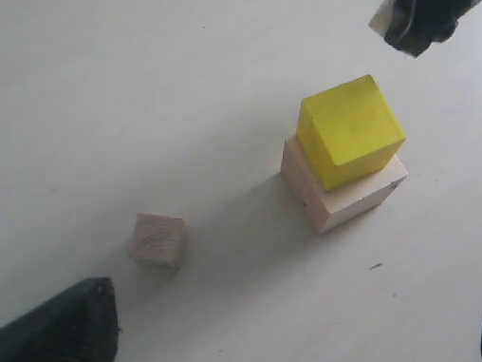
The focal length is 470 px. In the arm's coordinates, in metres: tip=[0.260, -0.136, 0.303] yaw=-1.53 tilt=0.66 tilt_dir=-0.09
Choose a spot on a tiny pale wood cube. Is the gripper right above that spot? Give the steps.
Tiny pale wood cube: pixel (158, 236)
Spot straight below the gripper: (266, 327)
Gap right in the image ≈ -0.096 m
Gap up in the image ≈ 0.074 m
Image right, in the arm's axes = (cos(yaw), sin(yaw)) = (cos(-1.53), sin(-1.53)) = (0.041, -0.999)
Image up, in the arm's axes = (-sin(yaw), cos(yaw)) = (0.999, 0.041)
Move = gap right × image right + gap up × image up = -0.096 × (0.041, -0.999) + 0.074 × (0.999, 0.041) = (0.070, 0.099) m
New position = tip + move = (0.260, -0.136) + (0.070, 0.099) = (0.330, -0.037) m
Length of the move = √(0.070² + 0.099²) = 0.121 m
Lined up (within 0.02 m)? 0.121 ≥ 0.02, so no
